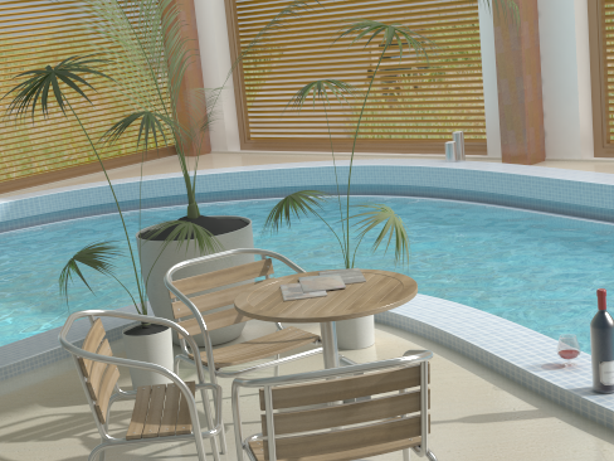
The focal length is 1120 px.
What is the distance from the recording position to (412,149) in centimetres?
1270

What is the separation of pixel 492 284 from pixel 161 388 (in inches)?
156

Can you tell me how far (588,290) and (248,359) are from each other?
351cm

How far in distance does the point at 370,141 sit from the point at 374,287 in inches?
351

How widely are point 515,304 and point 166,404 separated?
3650mm

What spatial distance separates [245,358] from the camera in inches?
188

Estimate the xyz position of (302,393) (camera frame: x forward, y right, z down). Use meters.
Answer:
(3.44, -0.01, 0.50)

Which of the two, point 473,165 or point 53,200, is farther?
point 53,200

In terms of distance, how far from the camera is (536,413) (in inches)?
191

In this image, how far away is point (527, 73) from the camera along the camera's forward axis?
36.0 ft

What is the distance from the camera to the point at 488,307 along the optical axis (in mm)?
7376

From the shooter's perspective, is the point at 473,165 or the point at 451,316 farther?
the point at 473,165

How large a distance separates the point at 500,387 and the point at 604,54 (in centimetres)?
649

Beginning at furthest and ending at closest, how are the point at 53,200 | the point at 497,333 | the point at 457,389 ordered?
the point at 53,200 → the point at 497,333 → the point at 457,389

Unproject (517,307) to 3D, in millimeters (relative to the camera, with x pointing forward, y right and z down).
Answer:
(7320, 1333, 497)

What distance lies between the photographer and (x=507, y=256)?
8.69 m

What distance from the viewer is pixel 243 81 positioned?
14451 mm

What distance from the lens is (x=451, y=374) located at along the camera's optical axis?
17.8ft

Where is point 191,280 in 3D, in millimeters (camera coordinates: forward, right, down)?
(4968, -515, 223)

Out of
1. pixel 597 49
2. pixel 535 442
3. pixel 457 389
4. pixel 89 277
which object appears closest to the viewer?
pixel 535 442

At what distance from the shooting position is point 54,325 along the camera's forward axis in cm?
793

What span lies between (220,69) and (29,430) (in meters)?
9.66
